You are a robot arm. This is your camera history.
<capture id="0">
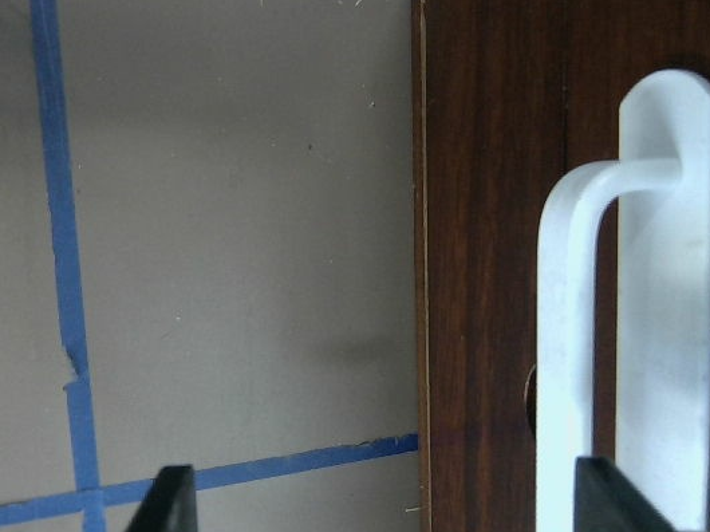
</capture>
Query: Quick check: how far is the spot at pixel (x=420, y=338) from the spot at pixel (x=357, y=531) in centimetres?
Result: 10.7 cm.
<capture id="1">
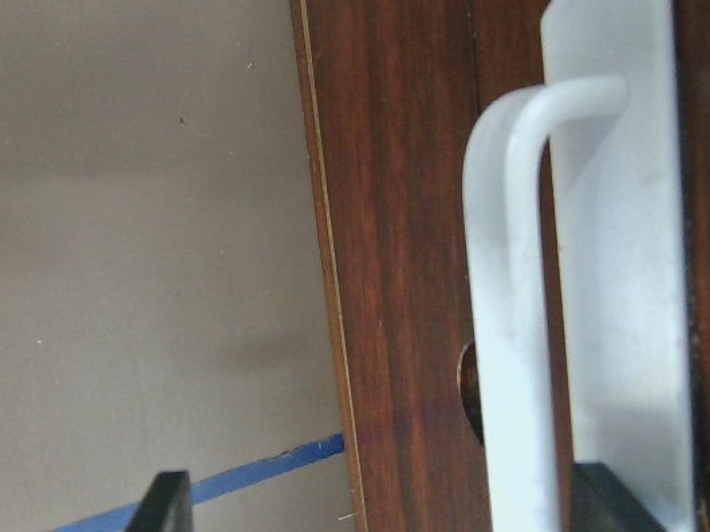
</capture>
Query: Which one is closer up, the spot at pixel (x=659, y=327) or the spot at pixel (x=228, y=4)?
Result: The spot at pixel (x=659, y=327).
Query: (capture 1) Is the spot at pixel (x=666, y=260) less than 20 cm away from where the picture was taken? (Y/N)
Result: Y.
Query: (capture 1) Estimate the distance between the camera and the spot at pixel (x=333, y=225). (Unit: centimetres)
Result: 25.6 cm.
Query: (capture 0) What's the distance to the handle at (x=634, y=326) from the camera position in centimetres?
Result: 16.1 cm.
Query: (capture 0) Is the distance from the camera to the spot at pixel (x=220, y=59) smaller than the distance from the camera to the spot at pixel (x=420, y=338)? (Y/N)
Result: Y.
